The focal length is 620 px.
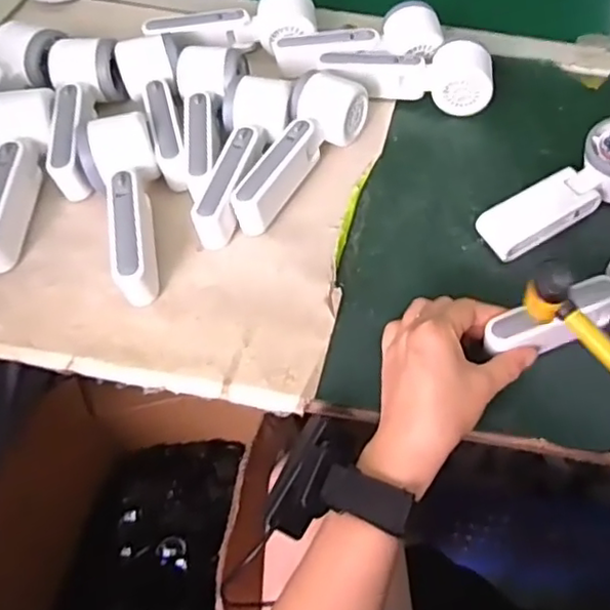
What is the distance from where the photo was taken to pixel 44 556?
0.879m

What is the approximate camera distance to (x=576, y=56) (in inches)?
23.76

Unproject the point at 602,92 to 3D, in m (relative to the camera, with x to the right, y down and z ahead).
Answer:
(0.302, -0.216, 0.571)

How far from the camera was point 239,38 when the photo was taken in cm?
62.7

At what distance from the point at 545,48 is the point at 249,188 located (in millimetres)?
375

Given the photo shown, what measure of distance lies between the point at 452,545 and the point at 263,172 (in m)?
0.565

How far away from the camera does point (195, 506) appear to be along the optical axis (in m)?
1.002

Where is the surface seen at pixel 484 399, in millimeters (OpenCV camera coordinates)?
(117, 59, 397)

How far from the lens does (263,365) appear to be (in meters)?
0.465

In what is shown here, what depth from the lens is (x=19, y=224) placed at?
53.3cm

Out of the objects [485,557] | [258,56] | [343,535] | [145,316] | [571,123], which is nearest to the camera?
[343,535]

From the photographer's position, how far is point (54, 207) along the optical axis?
0.561 m

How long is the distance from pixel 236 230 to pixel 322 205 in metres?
0.074

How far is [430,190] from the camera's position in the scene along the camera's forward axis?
0.537m

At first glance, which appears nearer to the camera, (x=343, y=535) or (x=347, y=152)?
(x=343, y=535)

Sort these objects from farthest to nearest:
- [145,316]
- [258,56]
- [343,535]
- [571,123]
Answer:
[258,56]
[571,123]
[145,316]
[343,535]

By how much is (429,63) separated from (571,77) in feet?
0.544

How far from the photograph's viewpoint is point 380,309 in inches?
18.97

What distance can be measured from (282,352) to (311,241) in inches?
3.88

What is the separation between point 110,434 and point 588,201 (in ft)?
2.341

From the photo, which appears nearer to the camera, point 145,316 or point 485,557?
point 145,316

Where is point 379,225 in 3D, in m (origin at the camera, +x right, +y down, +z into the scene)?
(0.066, -0.070, 0.520)

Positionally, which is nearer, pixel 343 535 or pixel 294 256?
pixel 343 535
